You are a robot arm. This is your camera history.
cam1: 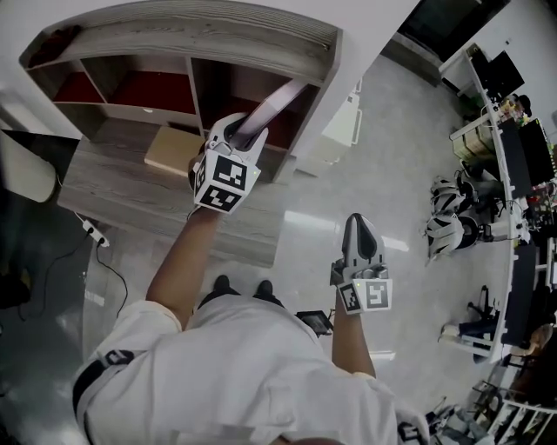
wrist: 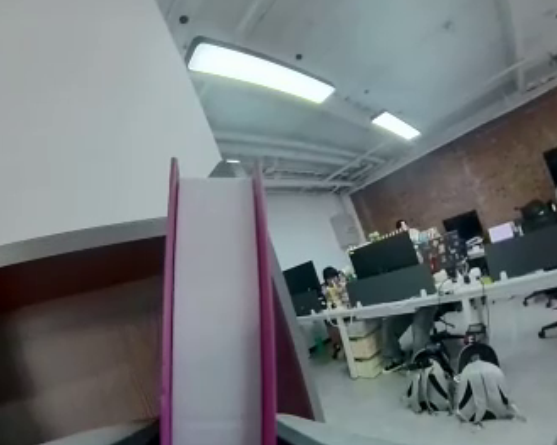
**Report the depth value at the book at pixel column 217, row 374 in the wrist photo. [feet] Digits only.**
0.2

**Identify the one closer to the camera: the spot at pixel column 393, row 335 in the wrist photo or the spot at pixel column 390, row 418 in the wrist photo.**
spot at pixel column 390, row 418 in the wrist photo

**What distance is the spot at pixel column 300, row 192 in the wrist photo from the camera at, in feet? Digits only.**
16.3

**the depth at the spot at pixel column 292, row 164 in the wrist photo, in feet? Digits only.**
13.7

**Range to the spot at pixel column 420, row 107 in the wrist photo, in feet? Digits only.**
12.2

